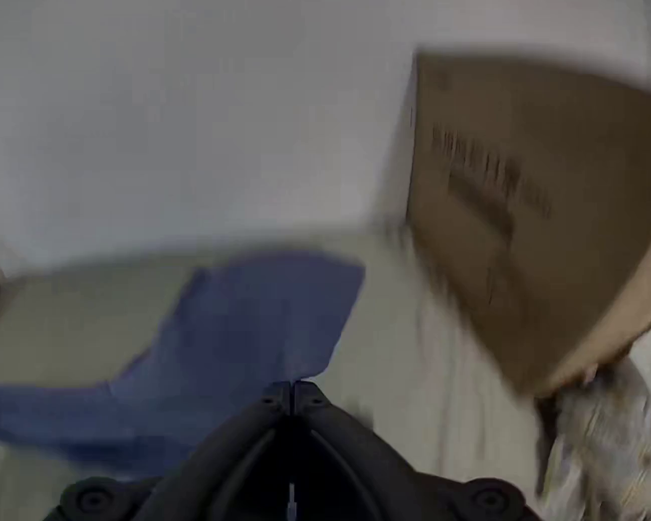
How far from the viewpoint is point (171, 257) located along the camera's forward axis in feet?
2.023

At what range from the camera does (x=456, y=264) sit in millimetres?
552

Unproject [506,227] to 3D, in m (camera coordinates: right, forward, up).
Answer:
(0.287, 0.396, 0.053)

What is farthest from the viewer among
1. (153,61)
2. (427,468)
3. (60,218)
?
(60,218)

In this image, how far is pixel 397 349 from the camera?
0.427 m

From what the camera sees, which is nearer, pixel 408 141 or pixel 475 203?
pixel 475 203

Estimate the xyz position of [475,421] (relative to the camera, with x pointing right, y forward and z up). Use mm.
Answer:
(217, 326, -220)

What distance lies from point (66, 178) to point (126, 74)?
340 millimetres

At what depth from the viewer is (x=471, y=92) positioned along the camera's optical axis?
0.403m

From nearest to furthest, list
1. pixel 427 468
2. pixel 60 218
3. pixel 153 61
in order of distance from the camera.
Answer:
pixel 427 468 → pixel 153 61 → pixel 60 218

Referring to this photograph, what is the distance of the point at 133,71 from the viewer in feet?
1.442

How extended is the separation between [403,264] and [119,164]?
2.362 feet

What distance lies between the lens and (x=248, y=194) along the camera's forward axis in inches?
27.53

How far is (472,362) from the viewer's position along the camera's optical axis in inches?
15.86

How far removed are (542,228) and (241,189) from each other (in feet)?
2.103

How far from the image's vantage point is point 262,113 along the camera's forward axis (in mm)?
580

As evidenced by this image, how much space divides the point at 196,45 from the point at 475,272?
721 mm

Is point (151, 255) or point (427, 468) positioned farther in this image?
point (151, 255)

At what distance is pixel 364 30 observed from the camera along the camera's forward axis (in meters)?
0.497

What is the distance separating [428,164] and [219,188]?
0.509 metres

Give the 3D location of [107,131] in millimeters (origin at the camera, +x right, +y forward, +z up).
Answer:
(-511, 503, 319)

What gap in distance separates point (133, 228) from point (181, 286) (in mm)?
318

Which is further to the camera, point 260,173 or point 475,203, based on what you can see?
point 260,173
